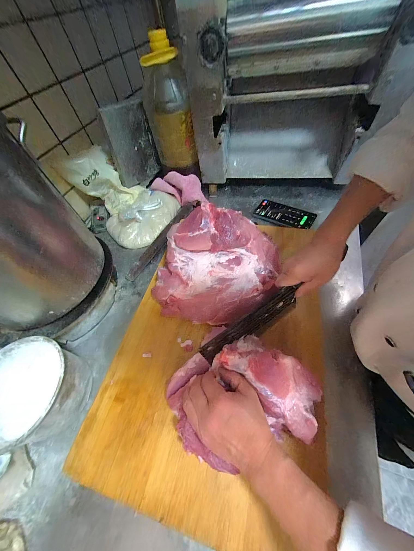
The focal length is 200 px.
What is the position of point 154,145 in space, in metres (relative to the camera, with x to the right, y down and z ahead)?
(-0.168, -0.414, 0.621)

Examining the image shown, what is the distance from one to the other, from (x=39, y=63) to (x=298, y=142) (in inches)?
27.95

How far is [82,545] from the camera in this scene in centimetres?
26.9

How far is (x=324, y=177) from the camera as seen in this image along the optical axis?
1.891 feet

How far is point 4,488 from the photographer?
29.1 centimetres

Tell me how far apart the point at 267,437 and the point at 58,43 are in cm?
91.4

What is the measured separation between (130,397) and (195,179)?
0.574 m

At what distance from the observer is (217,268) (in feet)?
1.321

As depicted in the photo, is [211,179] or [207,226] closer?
[207,226]

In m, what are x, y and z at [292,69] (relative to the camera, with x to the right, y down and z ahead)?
(0.194, -0.470, 0.444)

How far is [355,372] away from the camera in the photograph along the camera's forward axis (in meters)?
0.362

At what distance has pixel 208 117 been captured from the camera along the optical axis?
49.9 centimetres

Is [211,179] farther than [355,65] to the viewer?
Yes

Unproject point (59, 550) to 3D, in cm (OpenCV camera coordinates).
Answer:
(-20.1, 37.5, 26.6)

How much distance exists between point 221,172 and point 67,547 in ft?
2.731

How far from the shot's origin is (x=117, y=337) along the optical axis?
0.427 m

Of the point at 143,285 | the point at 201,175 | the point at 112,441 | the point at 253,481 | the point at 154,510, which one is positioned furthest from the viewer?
the point at 201,175

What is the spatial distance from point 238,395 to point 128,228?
494 mm

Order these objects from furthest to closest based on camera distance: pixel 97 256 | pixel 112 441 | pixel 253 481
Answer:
pixel 97 256, pixel 112 441, pixel 253 481

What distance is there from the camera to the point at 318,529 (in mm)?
176

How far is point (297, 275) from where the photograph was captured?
0.297 metres

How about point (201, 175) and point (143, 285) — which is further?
point (201, 175)

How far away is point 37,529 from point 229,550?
0.271 meters
